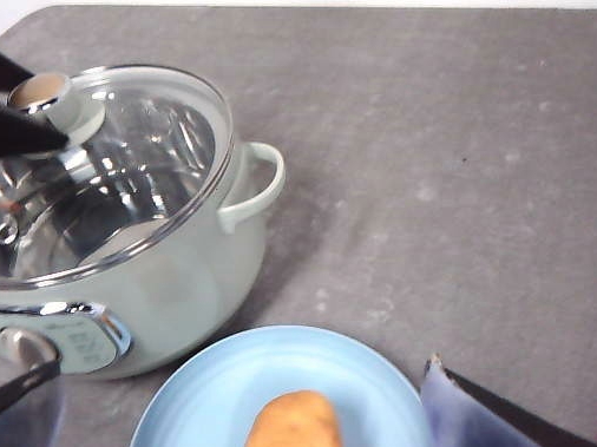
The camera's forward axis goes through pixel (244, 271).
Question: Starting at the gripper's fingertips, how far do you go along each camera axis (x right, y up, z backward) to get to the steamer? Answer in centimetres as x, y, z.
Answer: (-3.0, 2.4, -23.1)

